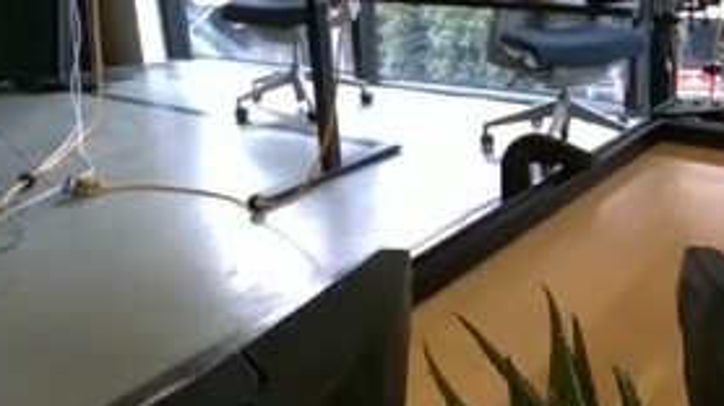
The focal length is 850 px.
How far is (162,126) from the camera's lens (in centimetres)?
373.8

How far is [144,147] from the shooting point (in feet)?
11.397

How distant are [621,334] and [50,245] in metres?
2.427

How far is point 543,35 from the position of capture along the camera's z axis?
9.382 feet

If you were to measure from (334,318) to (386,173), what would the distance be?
2.937 meters

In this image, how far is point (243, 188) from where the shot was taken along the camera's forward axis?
2971 mm

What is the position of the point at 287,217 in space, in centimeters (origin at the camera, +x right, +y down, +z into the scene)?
(-22.2, 4.1, 270.6)

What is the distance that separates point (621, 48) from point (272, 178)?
1.286 metres

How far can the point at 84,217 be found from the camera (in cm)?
283.3

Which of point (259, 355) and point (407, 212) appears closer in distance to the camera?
point (259, 355)

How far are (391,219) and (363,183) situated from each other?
337mm

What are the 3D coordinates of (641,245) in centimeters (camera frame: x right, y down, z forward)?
(19.6, 3.0, 57.3)

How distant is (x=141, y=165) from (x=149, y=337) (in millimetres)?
1306

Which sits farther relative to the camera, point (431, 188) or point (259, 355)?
point (431, 188)

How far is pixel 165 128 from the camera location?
369.3cm

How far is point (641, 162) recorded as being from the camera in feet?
2.390

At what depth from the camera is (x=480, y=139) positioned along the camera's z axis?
3.274 m

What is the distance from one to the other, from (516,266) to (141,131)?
333.8 cm

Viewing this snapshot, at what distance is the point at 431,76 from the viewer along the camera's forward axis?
3.738m

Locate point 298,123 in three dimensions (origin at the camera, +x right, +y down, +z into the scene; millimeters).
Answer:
(-257, -340, 3614)
